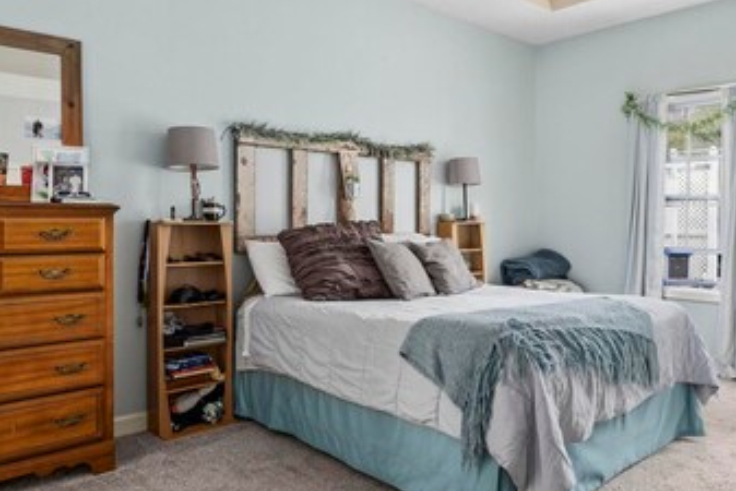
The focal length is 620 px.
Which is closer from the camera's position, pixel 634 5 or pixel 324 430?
pixel 324 430

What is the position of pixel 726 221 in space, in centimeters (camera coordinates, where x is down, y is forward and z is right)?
(-17, 406, 259)

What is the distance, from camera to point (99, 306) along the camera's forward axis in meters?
3.02

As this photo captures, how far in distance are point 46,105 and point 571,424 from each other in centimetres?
283

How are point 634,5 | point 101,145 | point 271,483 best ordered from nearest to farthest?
point 271,483
point 101,145
point 634,5

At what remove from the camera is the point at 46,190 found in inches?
121

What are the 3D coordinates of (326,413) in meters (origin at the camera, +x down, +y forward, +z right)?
(0.79, 3.03, -0.17)

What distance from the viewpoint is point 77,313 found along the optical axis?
297 centimetres

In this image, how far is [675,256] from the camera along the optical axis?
4544 millimetres

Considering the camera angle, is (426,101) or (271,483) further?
(426,101)

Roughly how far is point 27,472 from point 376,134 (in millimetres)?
2771

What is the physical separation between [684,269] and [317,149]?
2.95 metres

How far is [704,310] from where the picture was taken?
431cm

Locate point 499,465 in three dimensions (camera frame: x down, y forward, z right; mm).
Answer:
(762, 2117, 465)

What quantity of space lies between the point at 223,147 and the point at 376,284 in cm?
126

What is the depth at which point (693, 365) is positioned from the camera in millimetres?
2846

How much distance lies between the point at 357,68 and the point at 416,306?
2.06m

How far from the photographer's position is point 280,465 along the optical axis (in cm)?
300

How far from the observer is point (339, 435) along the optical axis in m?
2.93

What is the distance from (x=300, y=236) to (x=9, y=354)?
1448 mm

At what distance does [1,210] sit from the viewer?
2.78m

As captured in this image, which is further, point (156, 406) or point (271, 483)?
point (156, 406)

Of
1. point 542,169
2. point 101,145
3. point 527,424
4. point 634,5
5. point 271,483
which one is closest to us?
point 527,424
